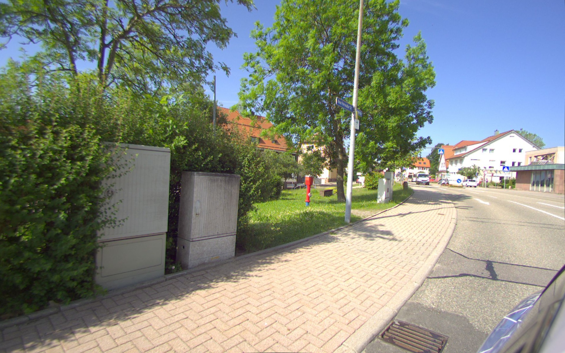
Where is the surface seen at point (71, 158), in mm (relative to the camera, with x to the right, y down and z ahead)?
(-1951, -127, 2746)

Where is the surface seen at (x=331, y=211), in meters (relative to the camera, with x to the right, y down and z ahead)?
(1.67, 1.18, 9.27)

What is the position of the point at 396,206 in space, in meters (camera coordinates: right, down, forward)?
(4.74, 1.29, 11.77)

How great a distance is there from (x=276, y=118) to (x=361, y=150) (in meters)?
4.15

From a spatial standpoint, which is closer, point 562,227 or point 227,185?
point 227,185

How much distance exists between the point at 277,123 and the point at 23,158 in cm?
1189

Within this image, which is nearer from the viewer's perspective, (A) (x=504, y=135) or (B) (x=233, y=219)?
(B) (x=233, y=219)

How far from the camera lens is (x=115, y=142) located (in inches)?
117

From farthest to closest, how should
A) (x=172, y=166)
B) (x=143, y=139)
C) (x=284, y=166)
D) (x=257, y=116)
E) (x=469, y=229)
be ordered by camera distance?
(x=284, y=166)
(x=257, y=116)
(x=469, y=229)
(x=172, y=166)
(x=143, y=139)

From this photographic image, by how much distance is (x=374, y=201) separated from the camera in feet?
47.9

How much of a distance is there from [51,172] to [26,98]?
0.80 metres

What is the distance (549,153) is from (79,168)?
68.5 meters

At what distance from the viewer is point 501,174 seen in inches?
2262

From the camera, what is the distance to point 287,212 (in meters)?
9.03

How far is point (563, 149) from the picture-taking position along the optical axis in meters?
49.7

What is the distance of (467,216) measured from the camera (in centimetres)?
1017

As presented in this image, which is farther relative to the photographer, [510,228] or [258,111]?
[258,111]

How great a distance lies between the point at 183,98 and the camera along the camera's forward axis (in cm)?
375

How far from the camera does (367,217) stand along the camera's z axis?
855 cm

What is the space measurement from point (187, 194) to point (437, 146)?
51.1 meters

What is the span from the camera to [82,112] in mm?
3232

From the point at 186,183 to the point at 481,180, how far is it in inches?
3132

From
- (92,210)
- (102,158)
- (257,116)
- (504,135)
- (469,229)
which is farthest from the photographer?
(504,135)
